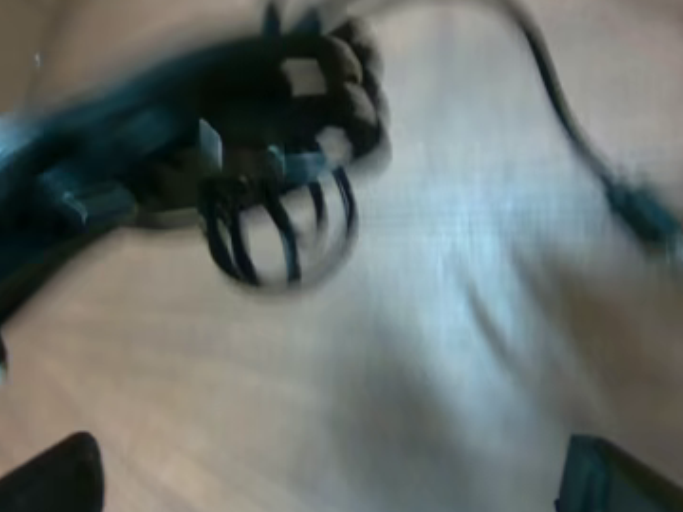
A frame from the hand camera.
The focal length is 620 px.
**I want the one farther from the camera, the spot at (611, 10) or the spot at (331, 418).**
spot at (331, 418)

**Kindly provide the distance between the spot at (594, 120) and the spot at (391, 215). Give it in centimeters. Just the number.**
8.1

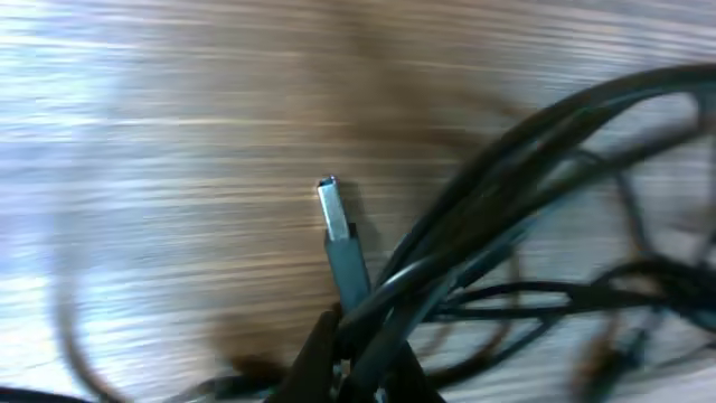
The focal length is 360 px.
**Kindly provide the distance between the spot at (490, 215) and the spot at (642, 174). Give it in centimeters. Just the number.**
6.2

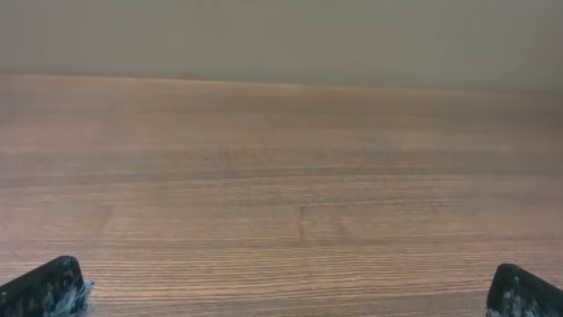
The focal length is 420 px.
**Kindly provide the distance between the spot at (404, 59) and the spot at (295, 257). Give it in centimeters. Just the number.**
41.6

